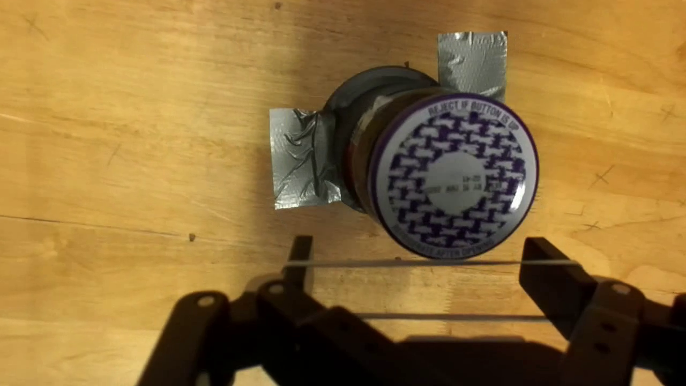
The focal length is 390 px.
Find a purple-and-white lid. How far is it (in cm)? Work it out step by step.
Location: (453, 166)
Opposite edges: (368, 176), (537, 176)
Size in pixels = 537 - 368 = 169 px
True size ≈ 6.5 cm
Depth = focal length * true size / size in pixels = 390 * 6.5 / 169 = 15.0 cm
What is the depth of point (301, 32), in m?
0.26
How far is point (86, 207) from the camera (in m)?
0.27
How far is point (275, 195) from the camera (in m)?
0.28
